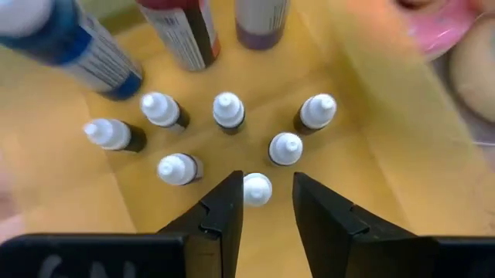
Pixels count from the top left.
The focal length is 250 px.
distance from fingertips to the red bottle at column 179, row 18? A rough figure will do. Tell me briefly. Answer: Something like 0.09 m.
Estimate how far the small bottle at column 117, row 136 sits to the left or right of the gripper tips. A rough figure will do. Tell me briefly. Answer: About 0.08 m left, I think.
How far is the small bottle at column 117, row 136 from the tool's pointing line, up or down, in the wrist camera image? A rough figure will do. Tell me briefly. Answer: About 0.01 m up.
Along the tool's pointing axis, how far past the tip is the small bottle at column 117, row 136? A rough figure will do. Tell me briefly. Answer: 0.03 m ahead.
